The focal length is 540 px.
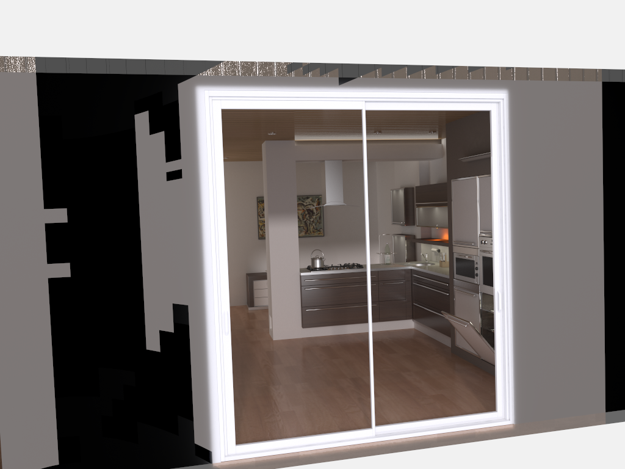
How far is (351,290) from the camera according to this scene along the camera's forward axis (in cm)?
749

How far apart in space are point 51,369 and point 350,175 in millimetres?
7673

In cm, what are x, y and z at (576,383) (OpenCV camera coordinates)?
(215, 121, 440)

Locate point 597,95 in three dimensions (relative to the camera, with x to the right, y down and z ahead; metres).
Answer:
(2.28, -1.11, 4.34)

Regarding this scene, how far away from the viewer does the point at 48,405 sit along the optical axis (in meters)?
3.57

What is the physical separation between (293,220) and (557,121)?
152 inches

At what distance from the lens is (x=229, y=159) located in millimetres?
9577

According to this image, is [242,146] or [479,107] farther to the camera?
[242,146]

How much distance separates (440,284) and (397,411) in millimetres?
2437

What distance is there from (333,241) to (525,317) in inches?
252

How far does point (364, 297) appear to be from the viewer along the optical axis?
7.54m

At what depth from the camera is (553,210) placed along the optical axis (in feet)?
14.1

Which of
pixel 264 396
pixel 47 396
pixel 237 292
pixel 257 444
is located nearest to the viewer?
pixel 47 396

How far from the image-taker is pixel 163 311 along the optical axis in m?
3.70

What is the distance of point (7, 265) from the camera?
349 centimetres

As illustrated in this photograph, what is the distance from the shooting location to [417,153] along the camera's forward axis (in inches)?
303

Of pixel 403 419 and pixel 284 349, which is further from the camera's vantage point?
pixel 284 349

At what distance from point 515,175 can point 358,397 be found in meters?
2.43

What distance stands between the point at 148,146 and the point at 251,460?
2.32 m

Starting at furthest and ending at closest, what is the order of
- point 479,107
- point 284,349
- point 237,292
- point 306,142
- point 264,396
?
1. point 237,292
2. point 306,142
3. point 284,349
4. point 264,396
5. point 479,107

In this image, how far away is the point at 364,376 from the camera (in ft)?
18.5

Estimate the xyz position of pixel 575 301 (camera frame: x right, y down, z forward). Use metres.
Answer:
(2.12, 0.54, 4.37)
